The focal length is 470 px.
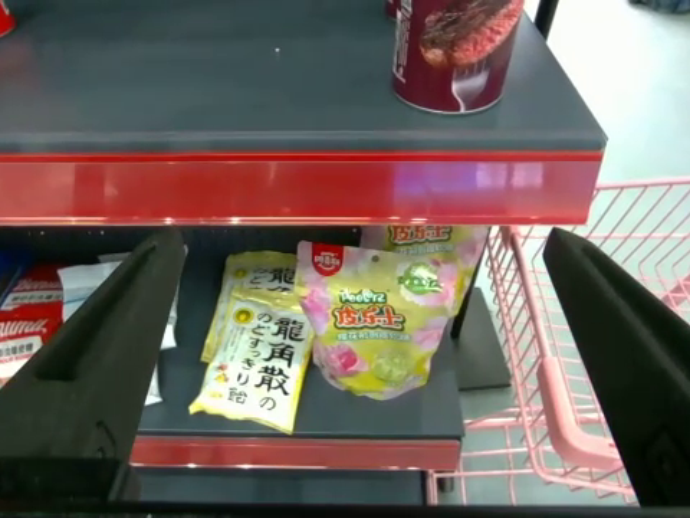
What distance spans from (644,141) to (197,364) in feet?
6.65

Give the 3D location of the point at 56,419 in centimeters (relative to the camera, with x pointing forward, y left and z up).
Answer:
(6.9, 4.3, -2.4)

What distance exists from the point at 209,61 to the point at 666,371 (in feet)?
1.04

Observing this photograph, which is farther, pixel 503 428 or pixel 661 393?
pixel 503 428

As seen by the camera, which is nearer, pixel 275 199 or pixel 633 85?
pixel 275 199

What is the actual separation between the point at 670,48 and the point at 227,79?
9.528ft

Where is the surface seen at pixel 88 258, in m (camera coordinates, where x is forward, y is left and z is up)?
(0.733, 0.411, 0.001)

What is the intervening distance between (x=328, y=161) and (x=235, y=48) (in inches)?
5.75

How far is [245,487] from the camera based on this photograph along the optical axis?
897 mm

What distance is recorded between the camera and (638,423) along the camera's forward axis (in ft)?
0.30

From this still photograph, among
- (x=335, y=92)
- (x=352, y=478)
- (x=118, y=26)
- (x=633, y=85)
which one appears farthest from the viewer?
(x=633, y=85)

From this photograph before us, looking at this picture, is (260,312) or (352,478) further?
(352,478)

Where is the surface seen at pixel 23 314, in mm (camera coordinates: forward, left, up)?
(622, 439, -76)

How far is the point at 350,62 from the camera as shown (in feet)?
1.02

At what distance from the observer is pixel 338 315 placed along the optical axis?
52.2 cm

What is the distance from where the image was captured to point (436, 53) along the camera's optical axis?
241mm

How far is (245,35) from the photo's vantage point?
1.145 ft

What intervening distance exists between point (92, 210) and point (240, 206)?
0.274 feet

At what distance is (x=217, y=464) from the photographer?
0.58 m

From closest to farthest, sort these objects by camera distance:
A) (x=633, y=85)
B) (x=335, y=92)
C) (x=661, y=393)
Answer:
(x=661, y=393) → (x=335, y=92) → (x=633, y=85)

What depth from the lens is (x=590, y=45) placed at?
2461 mm

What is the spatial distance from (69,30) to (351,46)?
22.5 cm

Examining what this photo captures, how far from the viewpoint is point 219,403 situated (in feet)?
1.84
